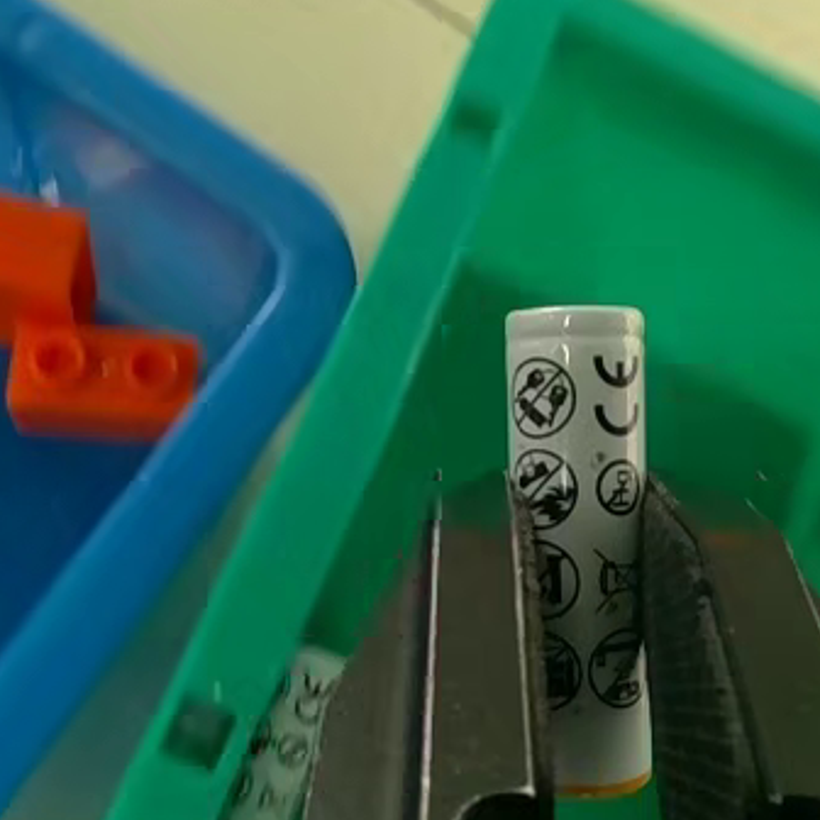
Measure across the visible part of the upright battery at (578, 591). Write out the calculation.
Actual size ≈ 4.6 cm
Edges: (575, 305), (581, 796)
Apparent size = sqrt((581 - 575)^2 + (796 - 305)^2) = 491 px
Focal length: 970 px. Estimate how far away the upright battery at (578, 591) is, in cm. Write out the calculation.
Distance = focal length * actual size / apparent size = 970 * 4.6 / 491 = 9.1 cm
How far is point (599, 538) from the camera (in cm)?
9.1
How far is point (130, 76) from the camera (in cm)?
15.0
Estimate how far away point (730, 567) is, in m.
0.073
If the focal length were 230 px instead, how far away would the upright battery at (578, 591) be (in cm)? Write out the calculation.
Distance = focal length * actual size / apparent size = 230 * 4.6 / 491 = 2.2 cm
